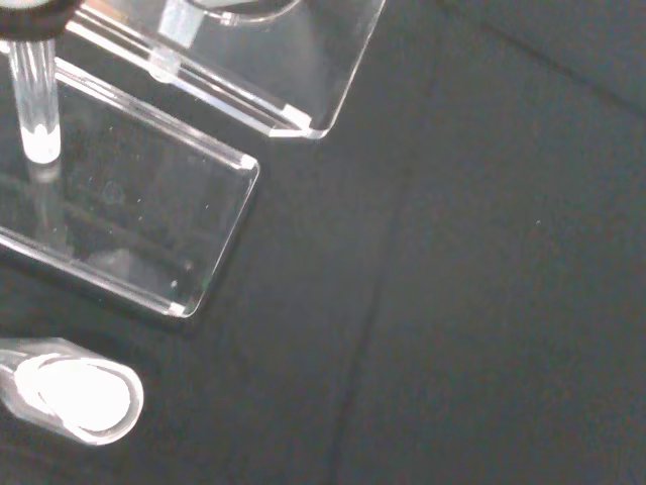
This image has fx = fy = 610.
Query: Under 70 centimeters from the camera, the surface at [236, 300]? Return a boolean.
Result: true
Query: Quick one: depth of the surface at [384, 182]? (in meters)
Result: around 0.376 meters
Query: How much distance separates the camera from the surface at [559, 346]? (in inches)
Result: around 15.4 inches
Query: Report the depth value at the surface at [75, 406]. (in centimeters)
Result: around 27.1 centimeters
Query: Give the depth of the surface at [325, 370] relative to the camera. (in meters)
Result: around 0.328 meters
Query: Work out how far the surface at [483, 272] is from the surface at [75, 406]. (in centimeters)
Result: around 24.3 centimeters
